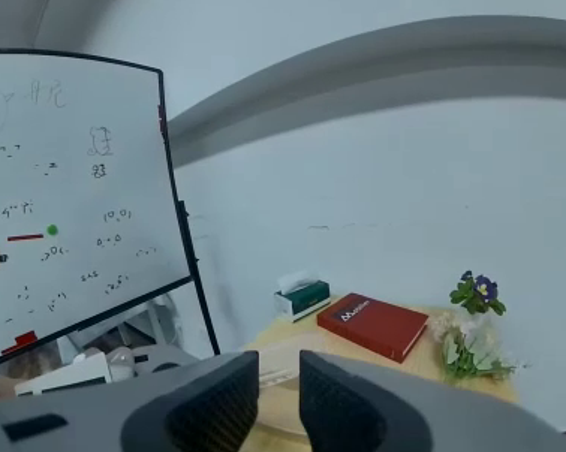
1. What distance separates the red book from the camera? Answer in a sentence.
Its depth is about 48.0 cm.
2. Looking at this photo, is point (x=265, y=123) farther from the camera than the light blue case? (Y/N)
This photo doesn't show any light blue case.
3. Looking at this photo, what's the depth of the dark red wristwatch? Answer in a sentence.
I can't tell, because I don't see any dark red wristwatch.
